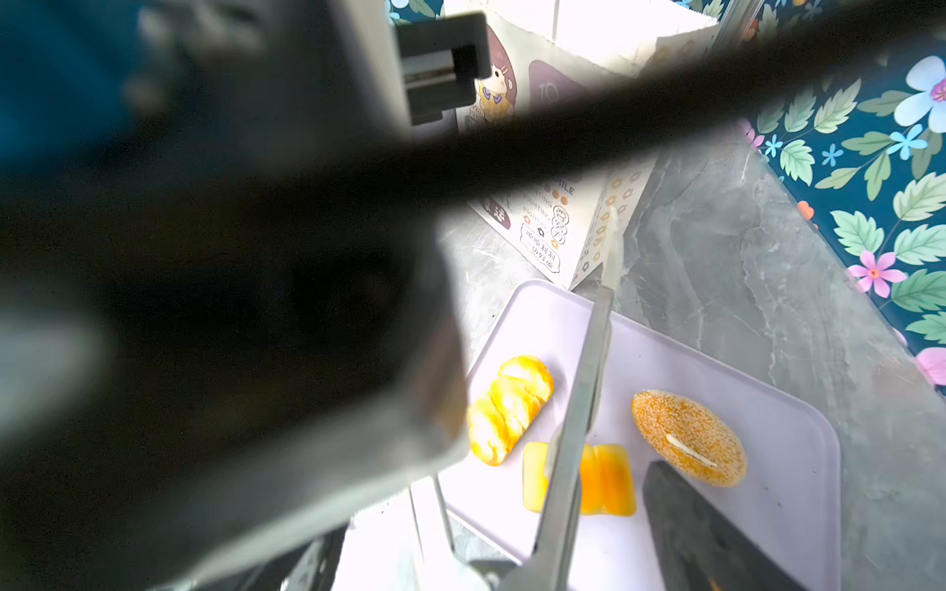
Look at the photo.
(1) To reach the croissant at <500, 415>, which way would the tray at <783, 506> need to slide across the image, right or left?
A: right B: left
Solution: B
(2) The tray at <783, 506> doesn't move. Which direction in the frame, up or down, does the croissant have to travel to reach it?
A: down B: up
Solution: A
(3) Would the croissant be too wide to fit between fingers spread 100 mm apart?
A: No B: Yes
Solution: A
